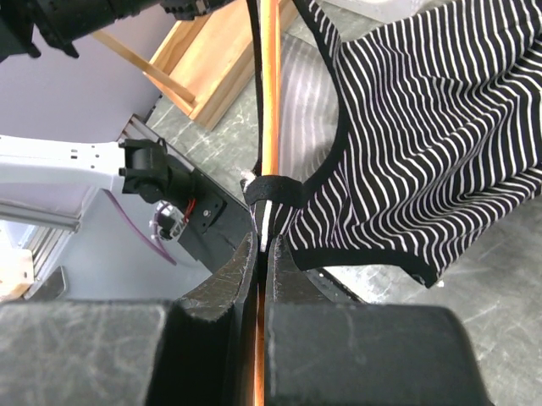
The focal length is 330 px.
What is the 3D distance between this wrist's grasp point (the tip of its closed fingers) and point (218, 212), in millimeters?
438

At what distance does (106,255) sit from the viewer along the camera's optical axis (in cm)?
70.8

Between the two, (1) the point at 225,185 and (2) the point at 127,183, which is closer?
(2) the point at 127,183

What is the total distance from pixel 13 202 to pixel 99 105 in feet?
0.895

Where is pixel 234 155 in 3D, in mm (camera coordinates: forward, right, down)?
(603, -78, -84)

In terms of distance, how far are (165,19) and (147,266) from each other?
1.764 feet

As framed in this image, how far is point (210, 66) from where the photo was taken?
68.9 centimetres

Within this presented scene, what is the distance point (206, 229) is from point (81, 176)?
8.21 inches

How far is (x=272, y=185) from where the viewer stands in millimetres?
157

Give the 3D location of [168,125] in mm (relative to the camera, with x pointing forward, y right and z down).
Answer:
(720, -237, -165)

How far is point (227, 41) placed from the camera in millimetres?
683

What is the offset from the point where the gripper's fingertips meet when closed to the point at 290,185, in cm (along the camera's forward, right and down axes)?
(1.4, 1.2, -2.6)

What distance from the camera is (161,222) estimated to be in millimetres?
638

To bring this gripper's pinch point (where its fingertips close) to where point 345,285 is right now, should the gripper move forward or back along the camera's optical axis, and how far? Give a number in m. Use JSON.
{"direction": "forward", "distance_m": 0.294}

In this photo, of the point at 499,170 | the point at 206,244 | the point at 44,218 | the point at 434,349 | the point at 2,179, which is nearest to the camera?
the point at 434,349

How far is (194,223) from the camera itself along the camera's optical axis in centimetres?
59.7

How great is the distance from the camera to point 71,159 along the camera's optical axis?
1.502ft

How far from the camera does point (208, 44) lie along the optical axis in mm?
709

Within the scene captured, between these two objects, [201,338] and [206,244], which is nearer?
[201,338]

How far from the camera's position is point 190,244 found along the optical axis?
1.952ft

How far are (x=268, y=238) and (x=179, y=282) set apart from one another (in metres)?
0.497

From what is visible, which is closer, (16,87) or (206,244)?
(206,244)

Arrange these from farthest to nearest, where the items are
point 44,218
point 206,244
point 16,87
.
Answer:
point 44,218
point 16,87
point 206,244

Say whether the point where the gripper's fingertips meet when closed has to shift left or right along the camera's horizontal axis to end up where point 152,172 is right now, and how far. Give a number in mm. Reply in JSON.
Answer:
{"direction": "left", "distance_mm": 185}

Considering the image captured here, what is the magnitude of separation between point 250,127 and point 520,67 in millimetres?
395

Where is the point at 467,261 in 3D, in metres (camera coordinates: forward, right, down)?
(0.380, 0.219, 0.070)

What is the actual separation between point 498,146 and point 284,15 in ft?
1.414
